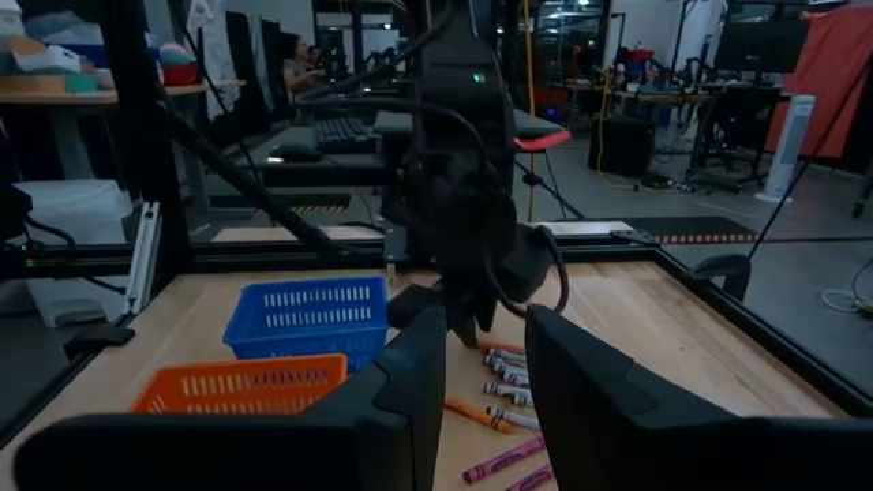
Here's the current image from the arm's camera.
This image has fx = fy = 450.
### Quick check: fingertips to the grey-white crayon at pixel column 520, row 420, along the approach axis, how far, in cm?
About 20.9 cm.

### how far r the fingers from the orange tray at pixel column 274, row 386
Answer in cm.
About 32.1 cm.

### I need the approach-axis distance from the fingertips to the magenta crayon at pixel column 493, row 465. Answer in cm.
About 16.3 cm.

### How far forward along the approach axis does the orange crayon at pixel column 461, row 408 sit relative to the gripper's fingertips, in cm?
About 22.3 cm.

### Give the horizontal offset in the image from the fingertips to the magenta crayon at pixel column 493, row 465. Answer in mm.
29 mm right.

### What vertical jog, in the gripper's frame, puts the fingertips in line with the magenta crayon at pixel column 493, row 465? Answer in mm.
221 mm down.

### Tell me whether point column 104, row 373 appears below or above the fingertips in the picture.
Below.

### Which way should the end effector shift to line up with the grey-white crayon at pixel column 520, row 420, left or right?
Right.

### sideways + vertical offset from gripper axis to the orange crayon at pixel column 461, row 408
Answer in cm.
0.7 cm right, then 21.8 cm down.

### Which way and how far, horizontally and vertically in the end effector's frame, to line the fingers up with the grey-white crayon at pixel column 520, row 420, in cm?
5.7 cm right, then 21.9 cm down.

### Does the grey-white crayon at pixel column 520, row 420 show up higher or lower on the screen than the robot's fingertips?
Lower.

